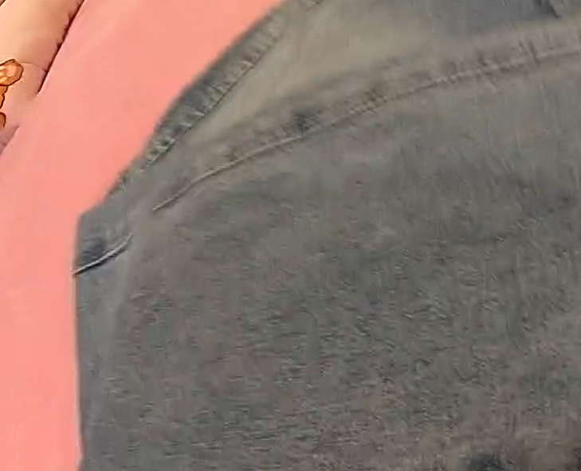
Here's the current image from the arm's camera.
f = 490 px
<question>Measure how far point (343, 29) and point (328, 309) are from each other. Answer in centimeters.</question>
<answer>12.9 centimeters</answer>
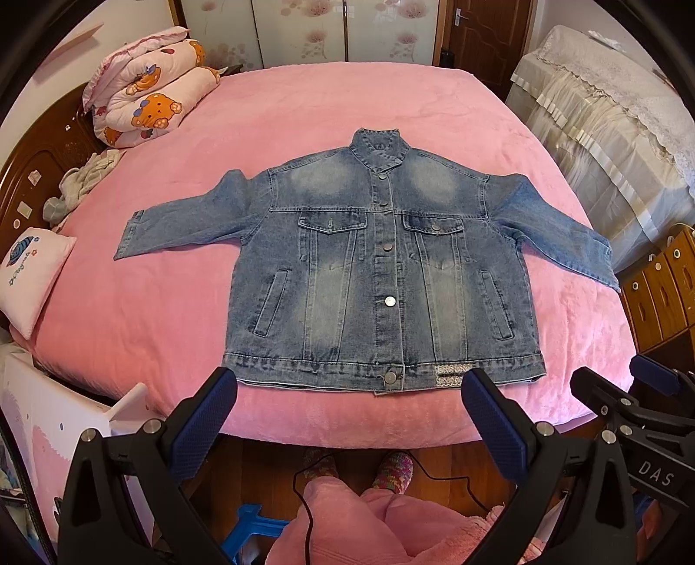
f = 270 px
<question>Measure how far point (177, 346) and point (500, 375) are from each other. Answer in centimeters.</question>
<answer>51.7 centimeters</answer>
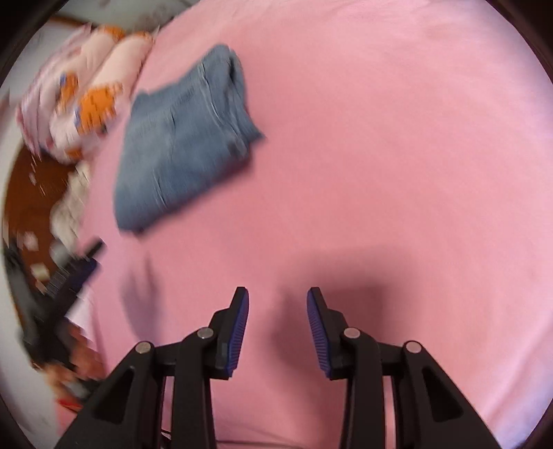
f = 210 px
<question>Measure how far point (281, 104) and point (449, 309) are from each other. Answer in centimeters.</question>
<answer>21.9 centimeters</answer>
